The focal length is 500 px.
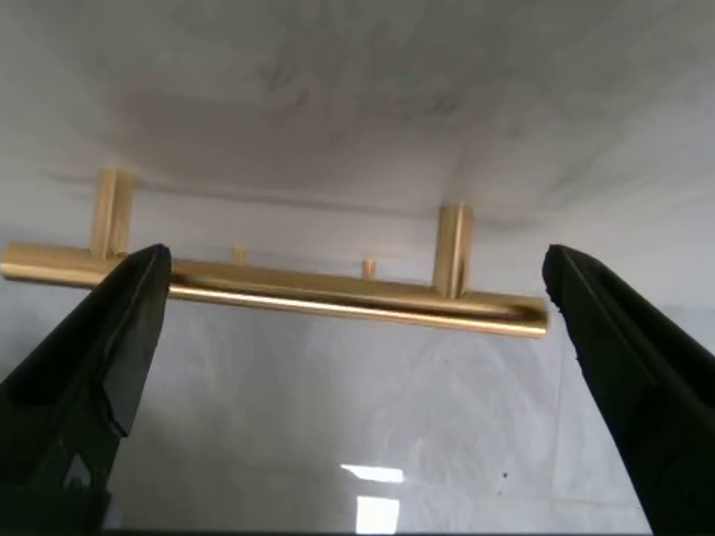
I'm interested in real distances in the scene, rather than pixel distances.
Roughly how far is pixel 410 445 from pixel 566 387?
7.44 inches

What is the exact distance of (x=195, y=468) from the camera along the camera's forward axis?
0.567 meters

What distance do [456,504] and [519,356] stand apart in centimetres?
19.3

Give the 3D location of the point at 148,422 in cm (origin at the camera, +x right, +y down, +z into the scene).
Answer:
(-24.2, 17.8, 55.3)

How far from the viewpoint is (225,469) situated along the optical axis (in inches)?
22.41

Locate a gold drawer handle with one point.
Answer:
[295, 289]

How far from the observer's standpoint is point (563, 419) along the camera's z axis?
22.82 inches

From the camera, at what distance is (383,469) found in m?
0.574

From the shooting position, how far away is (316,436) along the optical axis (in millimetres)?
566

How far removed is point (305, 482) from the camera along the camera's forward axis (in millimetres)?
576

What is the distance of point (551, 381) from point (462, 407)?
105mm

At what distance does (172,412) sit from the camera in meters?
0.552

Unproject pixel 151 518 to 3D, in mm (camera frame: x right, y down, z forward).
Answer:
(-245, 297, 568)

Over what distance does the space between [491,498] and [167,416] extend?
389 millimetres

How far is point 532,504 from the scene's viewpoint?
0.598m
